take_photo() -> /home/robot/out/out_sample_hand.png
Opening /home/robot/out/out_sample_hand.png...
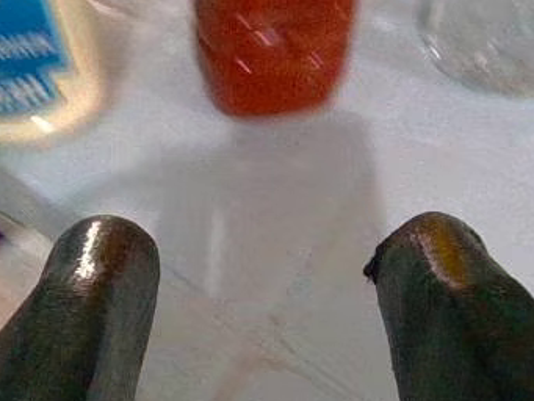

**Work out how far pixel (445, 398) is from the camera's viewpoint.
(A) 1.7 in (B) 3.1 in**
B

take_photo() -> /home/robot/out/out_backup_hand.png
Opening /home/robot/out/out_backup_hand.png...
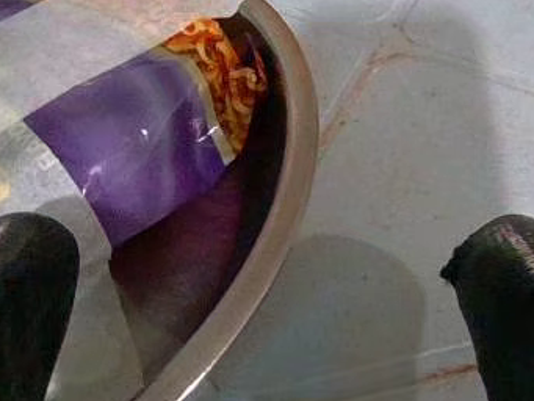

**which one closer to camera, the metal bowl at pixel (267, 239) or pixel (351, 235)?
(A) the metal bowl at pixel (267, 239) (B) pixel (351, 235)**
A

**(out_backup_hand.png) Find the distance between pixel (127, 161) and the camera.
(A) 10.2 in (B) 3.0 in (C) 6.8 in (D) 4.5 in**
D

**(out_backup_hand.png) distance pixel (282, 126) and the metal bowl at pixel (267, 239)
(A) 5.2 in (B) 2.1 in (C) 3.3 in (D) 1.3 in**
D

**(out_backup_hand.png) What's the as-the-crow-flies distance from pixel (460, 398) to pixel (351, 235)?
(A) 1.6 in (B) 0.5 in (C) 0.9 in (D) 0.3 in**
A

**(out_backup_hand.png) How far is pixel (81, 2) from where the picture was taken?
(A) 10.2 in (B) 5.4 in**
B

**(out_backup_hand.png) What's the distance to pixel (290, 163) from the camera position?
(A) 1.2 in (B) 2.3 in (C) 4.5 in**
C

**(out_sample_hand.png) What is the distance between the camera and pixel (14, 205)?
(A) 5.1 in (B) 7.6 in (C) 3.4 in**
B

